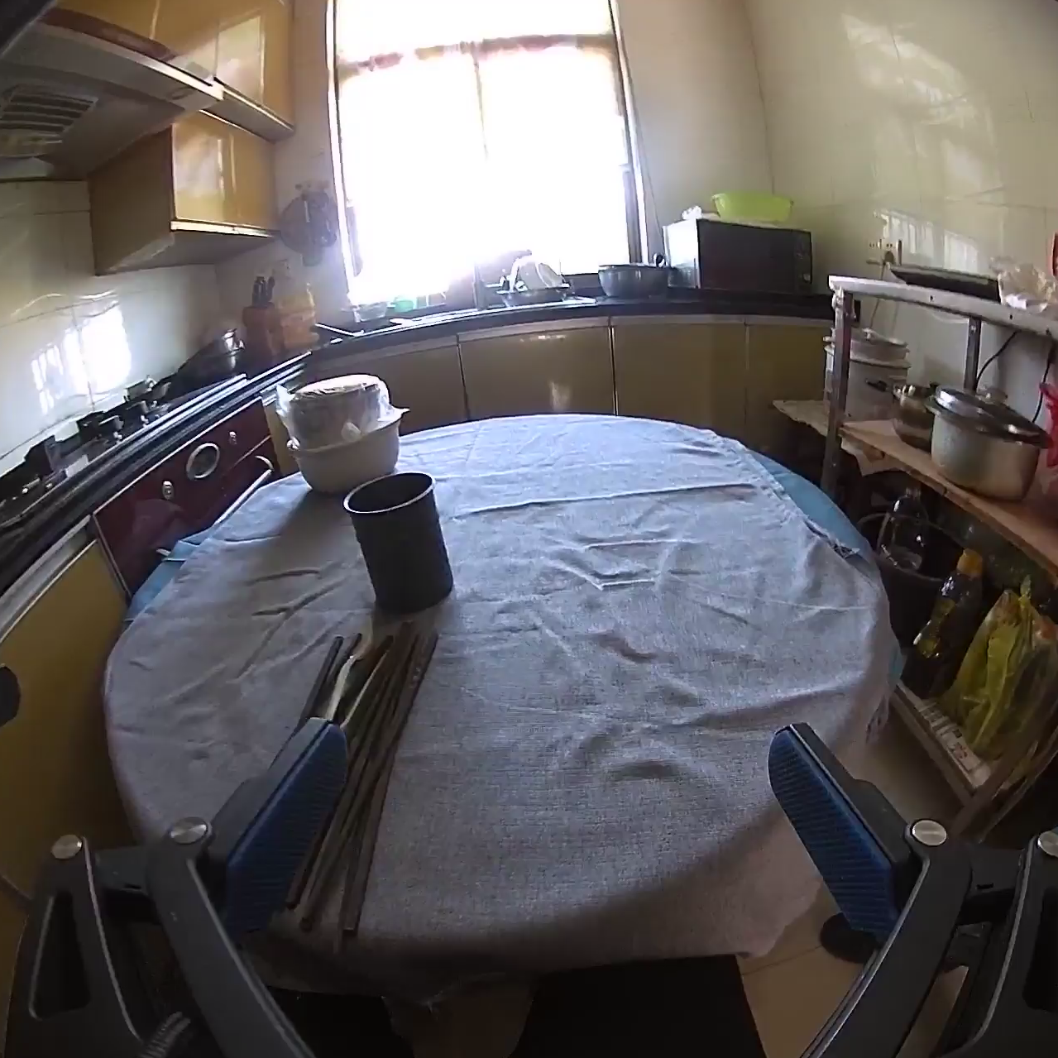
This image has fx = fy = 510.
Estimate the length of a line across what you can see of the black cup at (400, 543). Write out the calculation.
Real span ≈ 7.1 cm
Endpoints: (363, 556), (441, 530)
Span in pixels = √((441 − 363)² + (556 − 530)²) = 82 px
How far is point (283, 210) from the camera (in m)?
1.366
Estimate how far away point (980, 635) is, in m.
0.615
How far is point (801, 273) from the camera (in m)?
1.379
